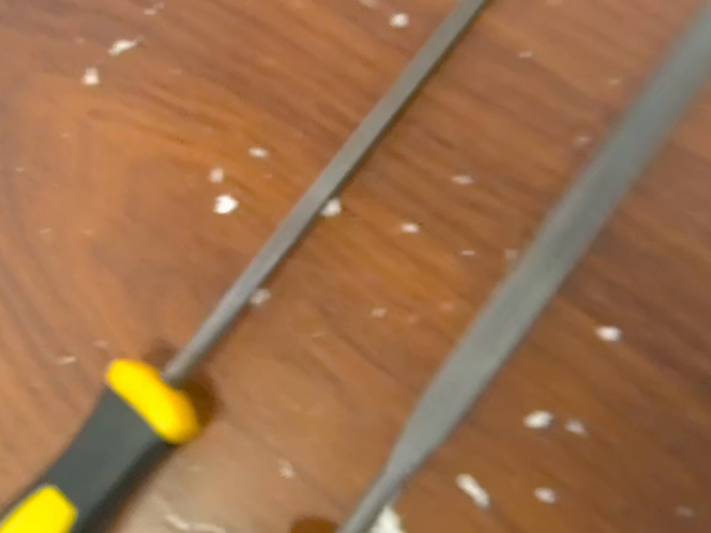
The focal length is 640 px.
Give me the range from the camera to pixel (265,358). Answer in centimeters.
11.6 cm
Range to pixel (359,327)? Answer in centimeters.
11.8 cm
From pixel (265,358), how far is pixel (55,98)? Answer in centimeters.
6.8 cm
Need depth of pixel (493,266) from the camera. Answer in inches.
4.8 in
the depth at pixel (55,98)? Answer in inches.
5.1 in
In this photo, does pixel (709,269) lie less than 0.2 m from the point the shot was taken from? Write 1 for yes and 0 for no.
1
